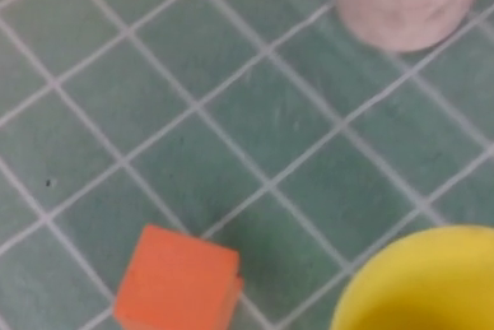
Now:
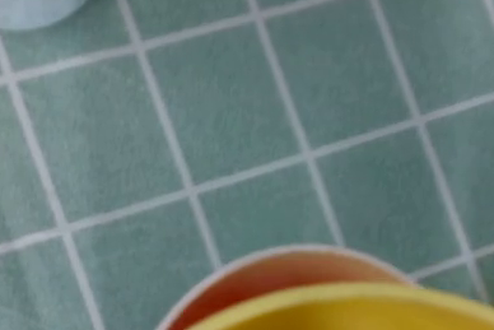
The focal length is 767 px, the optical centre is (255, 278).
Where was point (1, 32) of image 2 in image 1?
out of view
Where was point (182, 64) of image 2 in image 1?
out of view
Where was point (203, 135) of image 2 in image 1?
out of view
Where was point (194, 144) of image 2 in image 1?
out of view
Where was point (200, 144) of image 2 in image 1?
out of view
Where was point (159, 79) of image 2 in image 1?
out of view
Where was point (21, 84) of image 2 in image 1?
out of view
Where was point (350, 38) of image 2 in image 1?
out of view
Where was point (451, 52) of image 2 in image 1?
out of view
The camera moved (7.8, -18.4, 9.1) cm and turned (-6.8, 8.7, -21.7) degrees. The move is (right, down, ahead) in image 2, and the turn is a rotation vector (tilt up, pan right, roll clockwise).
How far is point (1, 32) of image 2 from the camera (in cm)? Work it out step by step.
Same point in image 1: out of view, so can't triangulate
Depth by eye: about 25.0 cm
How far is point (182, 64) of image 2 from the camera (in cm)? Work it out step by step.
Same point in image 1: out of view, so can't triangulate
Depth by eye: about 26.2 cm
